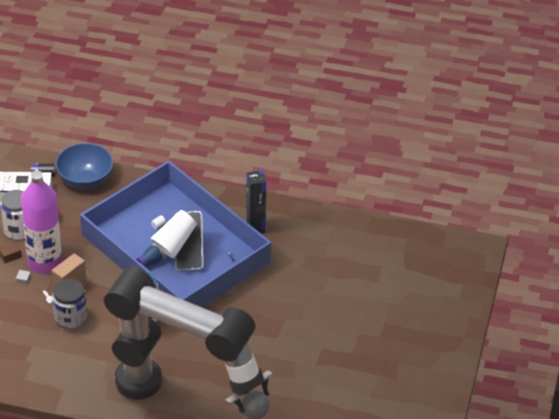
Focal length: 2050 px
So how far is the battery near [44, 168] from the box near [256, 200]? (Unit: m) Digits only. 0.61
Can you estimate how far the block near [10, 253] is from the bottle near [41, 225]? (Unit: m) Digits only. 0.18
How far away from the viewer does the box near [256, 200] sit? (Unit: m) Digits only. 5.24
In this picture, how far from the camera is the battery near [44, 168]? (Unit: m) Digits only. 5.45
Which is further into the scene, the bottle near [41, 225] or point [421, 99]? point [421, 99]
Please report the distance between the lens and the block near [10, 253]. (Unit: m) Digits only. 5.23
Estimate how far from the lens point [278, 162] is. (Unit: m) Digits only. 6.74
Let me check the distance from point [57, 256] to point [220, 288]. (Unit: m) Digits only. 0.43
